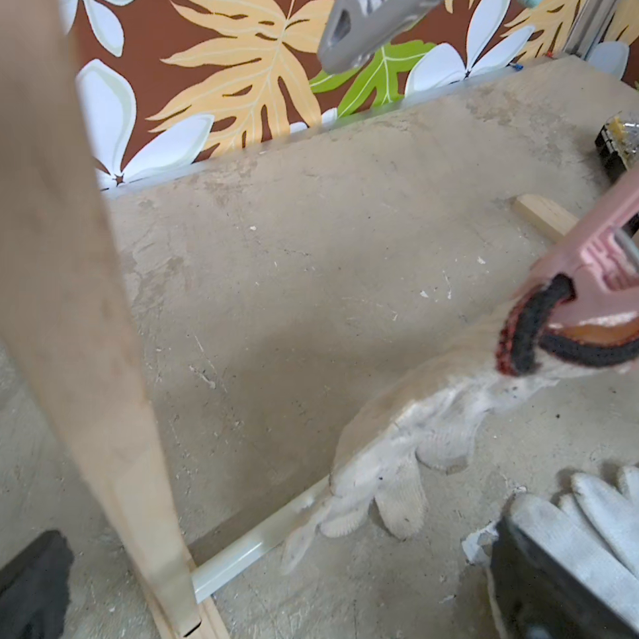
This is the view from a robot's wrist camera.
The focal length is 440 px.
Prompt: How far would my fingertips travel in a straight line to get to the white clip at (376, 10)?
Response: I'd put it at 14.0 centimeters.

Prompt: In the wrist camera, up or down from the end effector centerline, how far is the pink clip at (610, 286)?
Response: About 4.3 centimeters up.

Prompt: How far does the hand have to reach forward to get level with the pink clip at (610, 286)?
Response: 3.4 centimeters forward.

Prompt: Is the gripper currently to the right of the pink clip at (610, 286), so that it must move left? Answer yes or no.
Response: No

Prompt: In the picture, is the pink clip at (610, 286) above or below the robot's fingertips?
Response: The pink clip at (610, 286) appears above the robot's fingertips in the picture.

